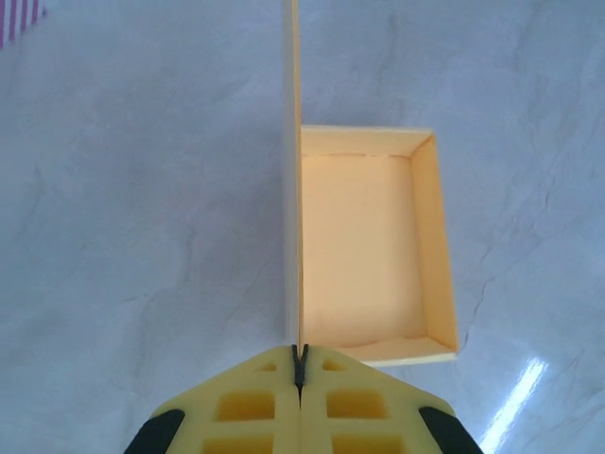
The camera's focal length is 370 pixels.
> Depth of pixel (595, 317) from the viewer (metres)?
It's roughly 0.287 m from the lens.
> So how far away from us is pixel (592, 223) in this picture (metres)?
0.308 m, roughly.
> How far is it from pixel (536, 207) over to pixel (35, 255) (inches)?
Estimated: 16.0 in.
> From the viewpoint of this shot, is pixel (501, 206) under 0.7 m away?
Yes
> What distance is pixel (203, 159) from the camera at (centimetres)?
I'd say 31.1 cm.
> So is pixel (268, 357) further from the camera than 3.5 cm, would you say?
Yes
